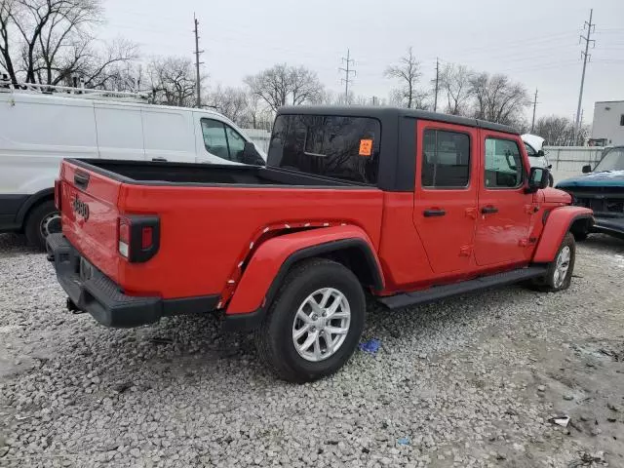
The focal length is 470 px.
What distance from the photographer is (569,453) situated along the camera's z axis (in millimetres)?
2721

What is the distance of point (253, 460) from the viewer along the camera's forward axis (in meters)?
2.54

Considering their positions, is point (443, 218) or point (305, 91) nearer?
point (443, 218)

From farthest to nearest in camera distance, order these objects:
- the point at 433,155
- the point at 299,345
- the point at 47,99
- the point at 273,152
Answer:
the point at 47,99
the point at 273,152
the point at 433,155
the point at 299,345

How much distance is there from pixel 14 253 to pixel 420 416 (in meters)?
6.33

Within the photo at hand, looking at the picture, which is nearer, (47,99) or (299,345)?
(299,345)

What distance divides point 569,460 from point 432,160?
90.2 inches

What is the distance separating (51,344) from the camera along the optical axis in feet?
12.3

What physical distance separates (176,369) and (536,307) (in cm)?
392

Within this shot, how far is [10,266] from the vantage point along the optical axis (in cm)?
596

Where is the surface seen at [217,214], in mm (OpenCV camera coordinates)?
(-536, -114, 2674)

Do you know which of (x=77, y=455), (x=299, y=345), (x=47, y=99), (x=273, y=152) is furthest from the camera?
(x=47, y=99)

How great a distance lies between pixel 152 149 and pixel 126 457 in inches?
246

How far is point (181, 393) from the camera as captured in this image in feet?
10.3

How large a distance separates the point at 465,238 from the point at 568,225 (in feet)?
6.59

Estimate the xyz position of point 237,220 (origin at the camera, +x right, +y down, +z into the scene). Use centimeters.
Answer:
(-44, -8, 275)

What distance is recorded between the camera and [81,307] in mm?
2895

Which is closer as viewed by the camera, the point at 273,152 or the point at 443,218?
the point at 443,218

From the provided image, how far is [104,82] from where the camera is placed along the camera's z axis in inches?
1394

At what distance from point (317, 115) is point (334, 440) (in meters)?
2.69

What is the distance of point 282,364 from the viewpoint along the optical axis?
122 inches

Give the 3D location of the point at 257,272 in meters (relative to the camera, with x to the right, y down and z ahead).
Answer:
(-0.33, 0.23, 2.82)

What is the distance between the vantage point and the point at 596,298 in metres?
5.69
